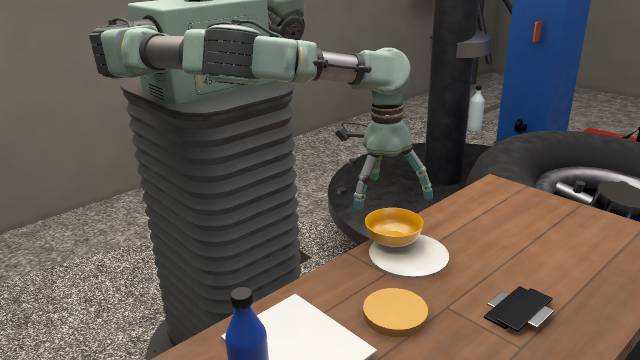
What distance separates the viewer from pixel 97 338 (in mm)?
2038

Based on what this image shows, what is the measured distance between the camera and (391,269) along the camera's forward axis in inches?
39.70

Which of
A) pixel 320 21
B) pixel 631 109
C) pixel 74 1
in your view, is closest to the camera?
pixel 74 1

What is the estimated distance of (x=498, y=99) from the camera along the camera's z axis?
4.76m

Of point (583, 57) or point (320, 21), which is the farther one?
point (583, 57)

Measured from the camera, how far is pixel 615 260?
3.391 ft

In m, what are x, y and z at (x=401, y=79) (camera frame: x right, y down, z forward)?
(0.143, -0.177, 0.922)

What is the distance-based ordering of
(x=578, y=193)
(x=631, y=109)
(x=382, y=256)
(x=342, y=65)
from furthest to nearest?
(x=631, y=109) → (x=578, y=193) → (x=382, y=256) → (x=342, y=65)

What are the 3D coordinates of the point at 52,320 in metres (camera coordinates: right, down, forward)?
(-1.094, 0.575, 2.143)

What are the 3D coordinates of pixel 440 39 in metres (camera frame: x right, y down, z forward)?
(0.501, -0.584, 2.179)

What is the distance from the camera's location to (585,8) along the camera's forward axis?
2.49 m

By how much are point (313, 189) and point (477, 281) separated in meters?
2.23

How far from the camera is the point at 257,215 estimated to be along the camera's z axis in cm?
129.1

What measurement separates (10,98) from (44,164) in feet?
1.28

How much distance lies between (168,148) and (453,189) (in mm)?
1525

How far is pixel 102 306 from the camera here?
2.22 metres

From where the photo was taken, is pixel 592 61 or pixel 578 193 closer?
pixel 578 193

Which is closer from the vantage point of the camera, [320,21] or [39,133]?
[39,133]

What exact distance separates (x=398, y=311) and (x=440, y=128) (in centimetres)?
155.8

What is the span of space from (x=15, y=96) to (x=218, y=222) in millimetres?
1997

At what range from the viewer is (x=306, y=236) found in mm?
2686

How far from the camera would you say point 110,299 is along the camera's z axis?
2.26 meters

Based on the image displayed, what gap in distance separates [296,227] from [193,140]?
424 millimetres
